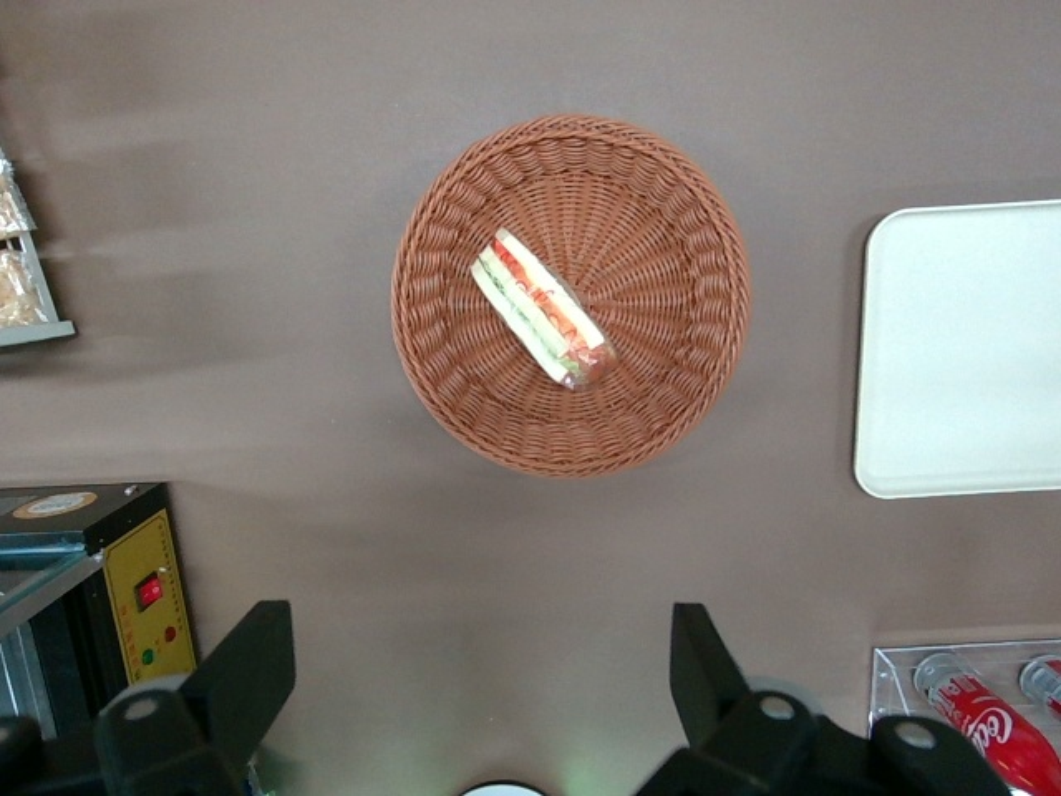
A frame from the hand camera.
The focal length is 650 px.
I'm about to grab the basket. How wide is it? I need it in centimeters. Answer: 29.2 cm
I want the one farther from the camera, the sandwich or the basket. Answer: The basket
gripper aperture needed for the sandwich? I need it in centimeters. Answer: 5.1 cm
